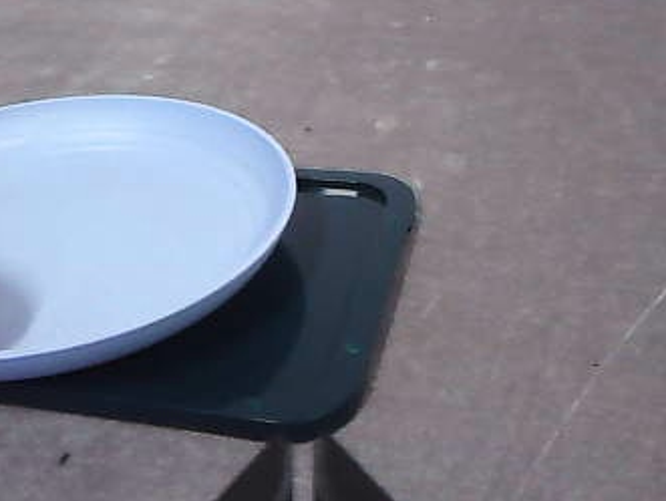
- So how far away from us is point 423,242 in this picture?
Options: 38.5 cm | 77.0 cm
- 38.5 cm
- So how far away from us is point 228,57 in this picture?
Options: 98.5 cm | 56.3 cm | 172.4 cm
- 56.3 cm
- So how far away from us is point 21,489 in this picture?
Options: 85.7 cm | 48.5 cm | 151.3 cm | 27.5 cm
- 27.5 cm
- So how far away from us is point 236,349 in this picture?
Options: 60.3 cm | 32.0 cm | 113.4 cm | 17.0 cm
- 32.0 cm
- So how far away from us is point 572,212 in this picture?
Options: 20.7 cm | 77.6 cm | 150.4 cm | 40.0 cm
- 40.0 cm
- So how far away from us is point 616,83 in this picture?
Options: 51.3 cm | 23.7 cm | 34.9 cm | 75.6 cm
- 51.3 cm
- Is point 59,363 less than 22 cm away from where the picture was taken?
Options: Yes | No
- No
